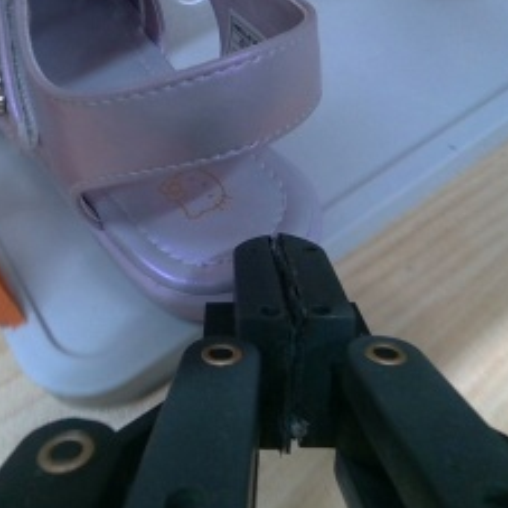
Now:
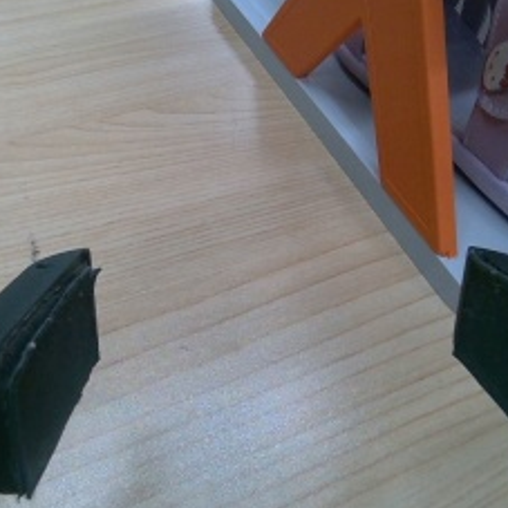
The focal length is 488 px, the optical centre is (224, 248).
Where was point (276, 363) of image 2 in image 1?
out of view
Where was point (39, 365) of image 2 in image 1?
on the gripper
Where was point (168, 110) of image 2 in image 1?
out of view
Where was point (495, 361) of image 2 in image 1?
on the gripper
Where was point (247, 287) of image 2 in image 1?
out of view
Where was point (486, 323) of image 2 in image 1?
on the gripper
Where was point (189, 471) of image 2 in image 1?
out of view
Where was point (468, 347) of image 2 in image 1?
on the gripper
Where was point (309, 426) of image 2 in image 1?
out of view
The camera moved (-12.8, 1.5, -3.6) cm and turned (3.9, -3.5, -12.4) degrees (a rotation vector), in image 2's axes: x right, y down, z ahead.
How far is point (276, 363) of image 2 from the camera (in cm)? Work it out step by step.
Match in image 1: out of view, so can't triangulate
Depth ≈ 15.6 cm
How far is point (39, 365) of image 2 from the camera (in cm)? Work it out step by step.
Match in image 1: it moves with the camera, so can't triangulate
Depth ≈ 7.2 cm
